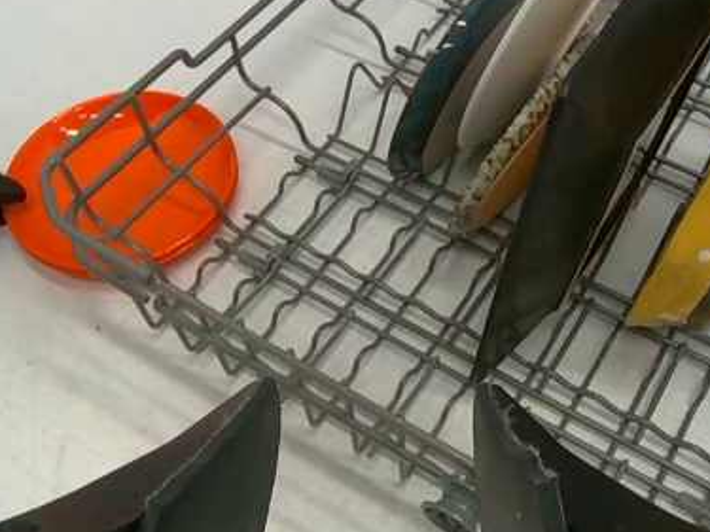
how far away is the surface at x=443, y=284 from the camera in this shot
456 mm
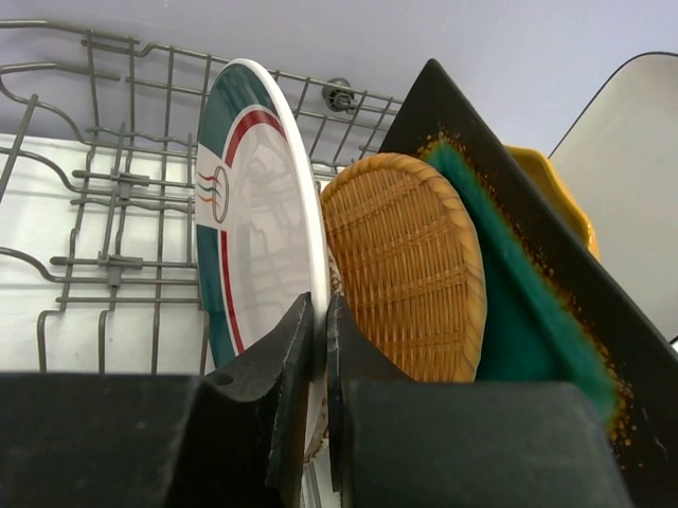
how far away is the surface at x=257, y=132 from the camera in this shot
211 mm
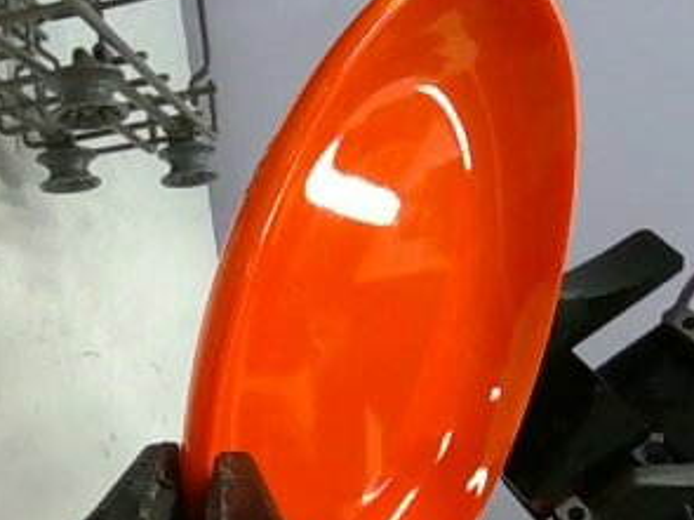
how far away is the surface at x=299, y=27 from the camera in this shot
909 mm
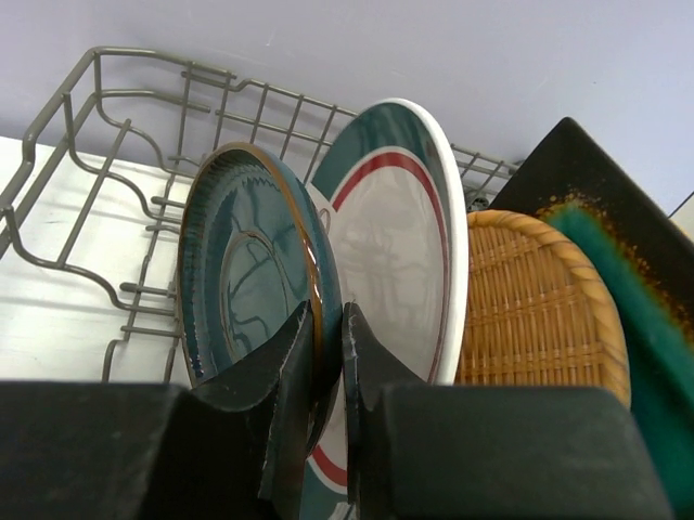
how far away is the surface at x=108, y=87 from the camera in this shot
320 mm
